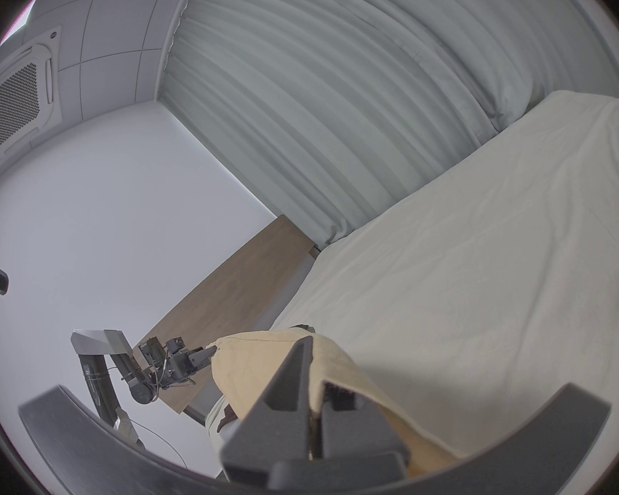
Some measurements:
The distance from the camera to the surface at (352, 216) is 1.3 m.
From where the picture was taken, the surface at (201, 113) is about 1.3 m away.
The real-world distance between the surface at (201, 113) and the surface at (352, 216) is approximately 1.6 m.
The distance from the camera to the surface at (208, 143) comes out to 1.4 m.
